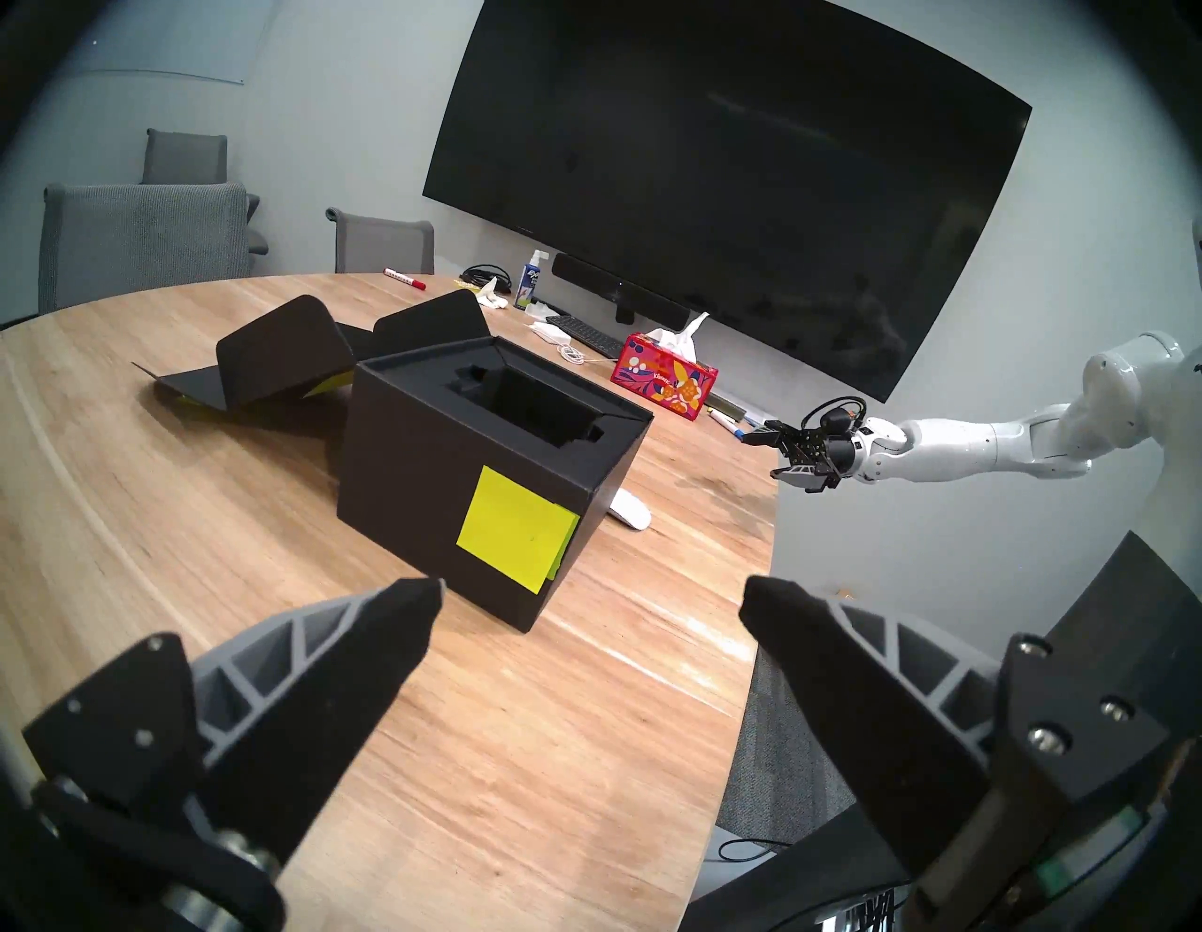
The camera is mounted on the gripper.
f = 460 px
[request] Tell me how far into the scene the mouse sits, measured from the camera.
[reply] It's about 59.1 cm away.
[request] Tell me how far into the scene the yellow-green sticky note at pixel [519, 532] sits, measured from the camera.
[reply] It's about 33.7 cm away.
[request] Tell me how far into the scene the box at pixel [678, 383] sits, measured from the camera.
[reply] It's about 107.0 cm away.
